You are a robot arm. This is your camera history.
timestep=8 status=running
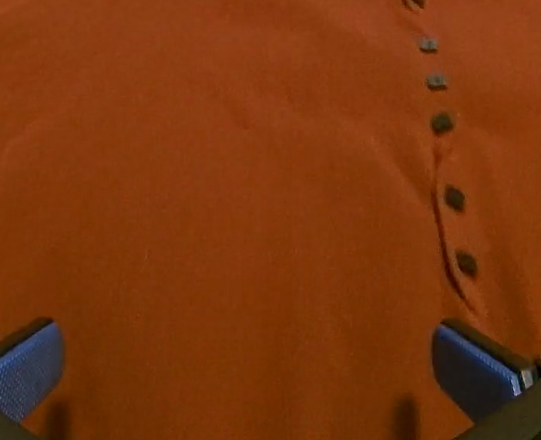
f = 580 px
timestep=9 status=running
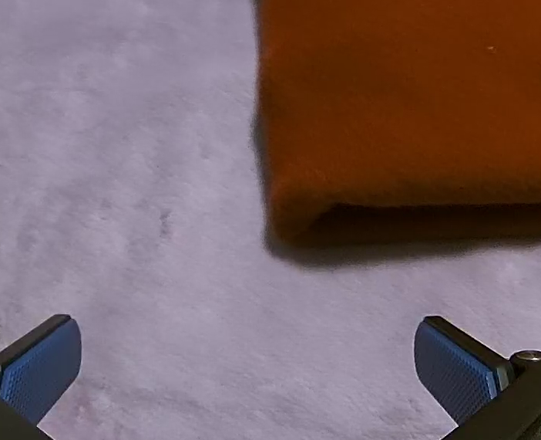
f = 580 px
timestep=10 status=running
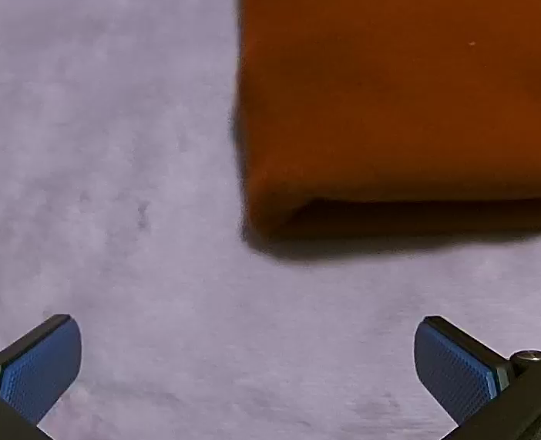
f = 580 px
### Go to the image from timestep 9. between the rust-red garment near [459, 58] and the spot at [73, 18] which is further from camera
spot at [73, 18]

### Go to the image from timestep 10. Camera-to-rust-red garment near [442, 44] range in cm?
24.4

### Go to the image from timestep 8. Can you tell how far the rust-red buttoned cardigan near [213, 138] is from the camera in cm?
23.3

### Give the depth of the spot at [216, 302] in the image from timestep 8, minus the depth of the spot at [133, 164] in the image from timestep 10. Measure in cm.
-6.8

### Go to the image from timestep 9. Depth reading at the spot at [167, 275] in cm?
23.9

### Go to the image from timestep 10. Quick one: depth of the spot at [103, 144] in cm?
26.6

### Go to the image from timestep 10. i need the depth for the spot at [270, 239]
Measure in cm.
24.5

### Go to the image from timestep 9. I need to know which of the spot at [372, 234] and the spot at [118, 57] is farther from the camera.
spot at [118, 57]

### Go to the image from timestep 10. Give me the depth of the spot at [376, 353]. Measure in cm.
22.2

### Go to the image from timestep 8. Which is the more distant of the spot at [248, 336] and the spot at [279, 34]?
spot at [279, 34]

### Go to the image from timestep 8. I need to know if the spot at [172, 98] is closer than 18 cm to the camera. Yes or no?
no

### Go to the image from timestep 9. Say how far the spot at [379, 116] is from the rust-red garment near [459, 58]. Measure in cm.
5.1

